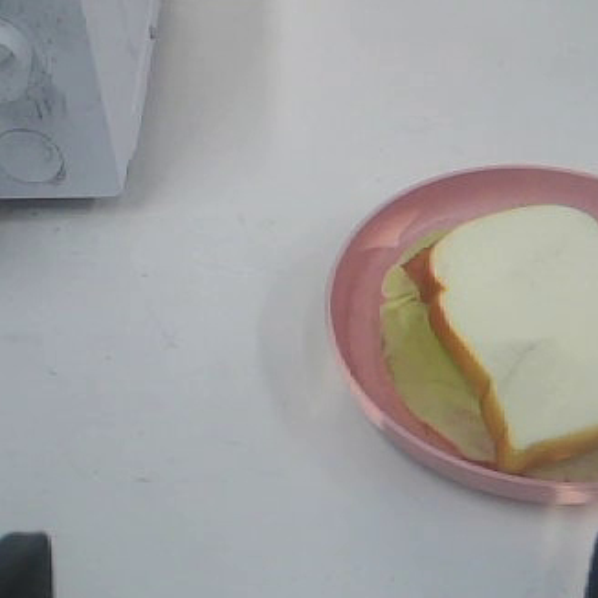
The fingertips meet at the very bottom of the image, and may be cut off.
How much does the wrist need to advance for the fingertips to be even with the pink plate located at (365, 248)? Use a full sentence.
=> To be level with the pink plate located at (365, 248), the gripper must still advance 37.2cm.
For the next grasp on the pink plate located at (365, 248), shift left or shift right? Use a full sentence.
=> Measured against the claw, the pink plate located at (365, 248) lies right.
